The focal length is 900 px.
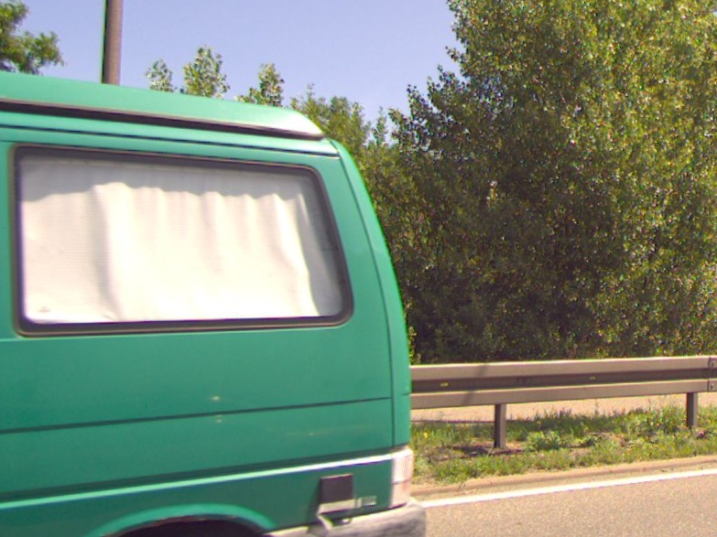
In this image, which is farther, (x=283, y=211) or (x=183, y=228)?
(x=283, y=211)

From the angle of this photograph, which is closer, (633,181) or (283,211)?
(283,211)

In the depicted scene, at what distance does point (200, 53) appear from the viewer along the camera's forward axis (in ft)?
45.2

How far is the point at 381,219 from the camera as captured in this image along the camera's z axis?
3.17 m

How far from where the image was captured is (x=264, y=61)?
14625mm

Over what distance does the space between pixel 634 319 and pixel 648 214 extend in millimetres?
1565

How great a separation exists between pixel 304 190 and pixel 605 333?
36.2ft

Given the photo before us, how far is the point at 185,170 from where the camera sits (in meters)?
2.89

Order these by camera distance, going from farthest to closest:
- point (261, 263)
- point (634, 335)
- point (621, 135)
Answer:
point (634, 335) → point (621, 135) → point (261, 263)

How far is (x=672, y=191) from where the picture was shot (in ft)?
48.6

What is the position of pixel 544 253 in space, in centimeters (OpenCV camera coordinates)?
(315, -24, 1502)

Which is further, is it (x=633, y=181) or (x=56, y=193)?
(x=633, y=181)

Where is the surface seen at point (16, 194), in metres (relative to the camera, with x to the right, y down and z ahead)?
(-0.91, -0.19, 2.70)

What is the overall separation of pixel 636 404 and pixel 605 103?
4438 millimetres

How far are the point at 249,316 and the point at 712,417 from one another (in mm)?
6443

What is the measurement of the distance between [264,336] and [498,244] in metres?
0.93

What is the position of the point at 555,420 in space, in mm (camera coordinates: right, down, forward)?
(1824, 1362, 8201)

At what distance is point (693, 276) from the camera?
1395cm

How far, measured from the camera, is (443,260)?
3233mm

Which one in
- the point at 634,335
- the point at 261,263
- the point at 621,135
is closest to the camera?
the point at 261,263

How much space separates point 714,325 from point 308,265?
12.9 m

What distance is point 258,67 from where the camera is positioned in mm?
14797

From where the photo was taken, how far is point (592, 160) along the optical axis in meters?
13.2
